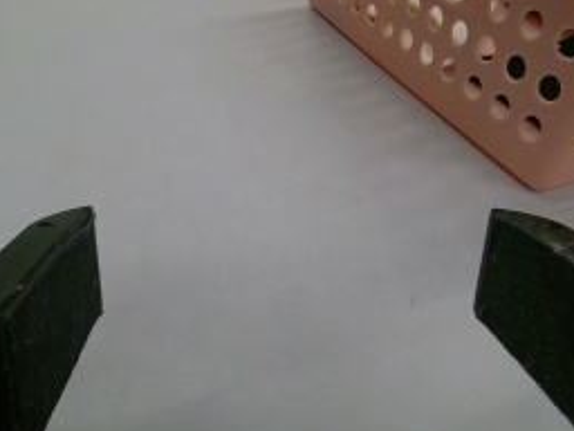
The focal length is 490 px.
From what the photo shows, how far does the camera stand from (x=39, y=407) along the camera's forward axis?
0.072 m

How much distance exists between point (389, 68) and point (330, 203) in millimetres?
104

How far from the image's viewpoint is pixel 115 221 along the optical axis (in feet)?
0.559

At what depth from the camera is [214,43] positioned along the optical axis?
27.4 centimetres

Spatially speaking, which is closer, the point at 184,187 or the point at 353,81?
the point at 184,187

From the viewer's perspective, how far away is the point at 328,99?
23.7cm

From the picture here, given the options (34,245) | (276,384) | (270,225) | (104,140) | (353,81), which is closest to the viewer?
(34,245)

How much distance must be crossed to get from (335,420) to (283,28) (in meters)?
0.233

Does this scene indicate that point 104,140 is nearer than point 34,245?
No

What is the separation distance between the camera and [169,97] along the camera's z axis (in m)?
0.231

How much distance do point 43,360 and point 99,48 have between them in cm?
23.3

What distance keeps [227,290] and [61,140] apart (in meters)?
0.108

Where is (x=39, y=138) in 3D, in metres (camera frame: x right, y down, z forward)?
(-0.107, -0.034, 0.202)

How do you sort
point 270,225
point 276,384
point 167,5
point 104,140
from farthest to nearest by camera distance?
point 167,5, point 104,140, point 270,225, point 276,384

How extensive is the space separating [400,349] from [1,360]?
10.9 centimetres

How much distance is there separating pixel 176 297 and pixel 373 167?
98 mm

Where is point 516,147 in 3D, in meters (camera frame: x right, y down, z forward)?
(0.088, -0.026, 0.197)

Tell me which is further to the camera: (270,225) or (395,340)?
(270,225)

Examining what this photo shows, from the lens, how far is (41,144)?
0.199 m

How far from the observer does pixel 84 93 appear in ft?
0.754

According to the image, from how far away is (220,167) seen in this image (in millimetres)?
197

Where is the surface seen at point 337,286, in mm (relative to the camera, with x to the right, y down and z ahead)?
(16, 23, 158)

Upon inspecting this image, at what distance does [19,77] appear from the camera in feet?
0.779
